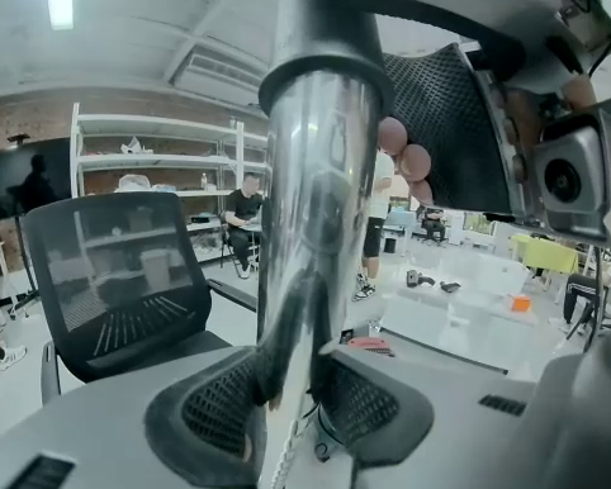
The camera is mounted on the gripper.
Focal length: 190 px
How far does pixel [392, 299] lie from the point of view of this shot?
About 1.391 meters.
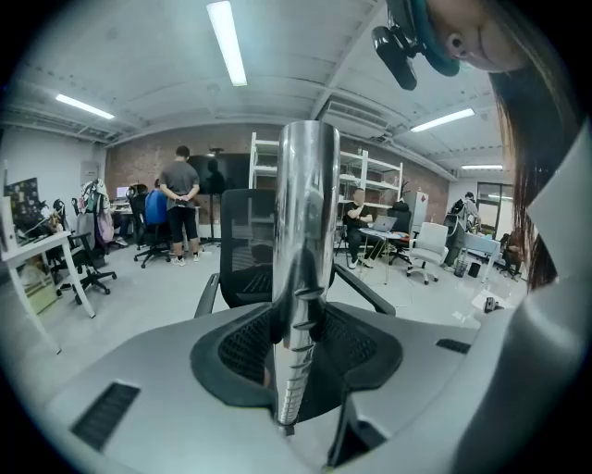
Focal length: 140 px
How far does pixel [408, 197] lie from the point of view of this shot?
About 3.072 meters.
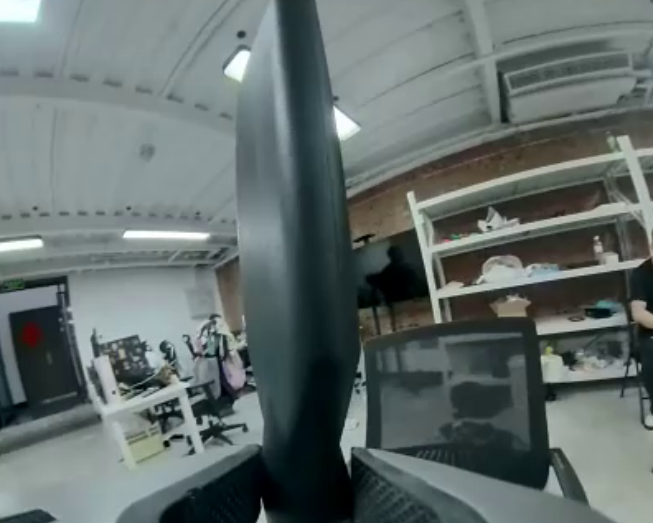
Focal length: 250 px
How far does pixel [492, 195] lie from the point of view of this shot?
About 2.321 meters.
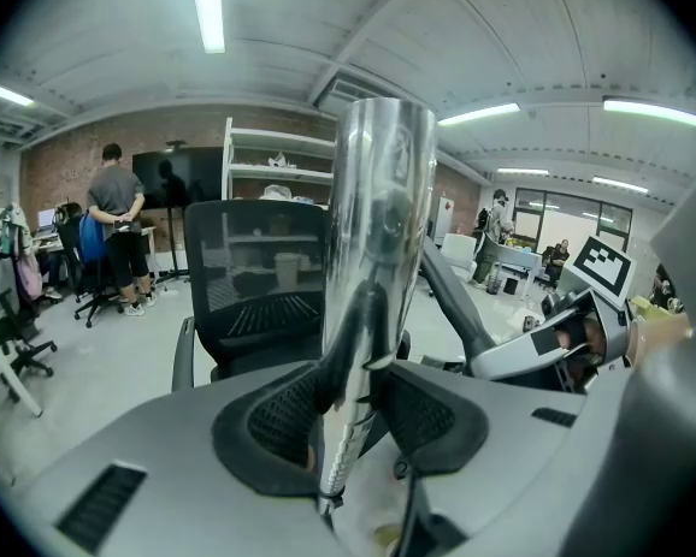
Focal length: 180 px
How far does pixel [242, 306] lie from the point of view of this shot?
About 0.535 meters.
